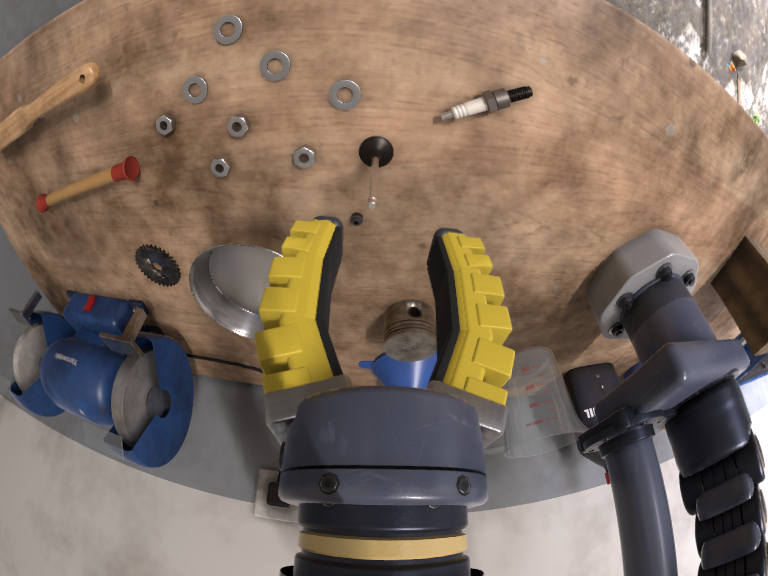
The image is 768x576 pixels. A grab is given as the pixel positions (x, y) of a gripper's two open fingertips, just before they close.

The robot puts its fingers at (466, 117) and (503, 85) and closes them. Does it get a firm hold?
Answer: No

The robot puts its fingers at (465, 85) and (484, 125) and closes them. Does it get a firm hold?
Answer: Yes

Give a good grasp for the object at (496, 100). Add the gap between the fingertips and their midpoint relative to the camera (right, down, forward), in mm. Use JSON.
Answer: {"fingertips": [[474, 79], [494, 122]], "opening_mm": 39, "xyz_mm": [75, -139, 199]}

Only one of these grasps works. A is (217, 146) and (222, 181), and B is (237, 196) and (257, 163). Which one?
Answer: A

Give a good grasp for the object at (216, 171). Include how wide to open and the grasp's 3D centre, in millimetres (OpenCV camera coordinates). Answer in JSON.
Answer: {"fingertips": [[207, 149], [239, 180]], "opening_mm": 42, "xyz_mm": [-139, -107, 237]}

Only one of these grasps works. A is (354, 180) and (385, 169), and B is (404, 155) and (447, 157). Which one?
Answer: A

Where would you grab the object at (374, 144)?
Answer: [[353, 180], [393, 183]]

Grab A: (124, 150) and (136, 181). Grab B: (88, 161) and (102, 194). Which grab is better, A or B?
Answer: B

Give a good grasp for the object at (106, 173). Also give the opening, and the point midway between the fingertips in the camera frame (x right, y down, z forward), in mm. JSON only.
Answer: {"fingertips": [[75, 170], [88, 196]], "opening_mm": 36, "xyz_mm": [-338, -117, 225]}

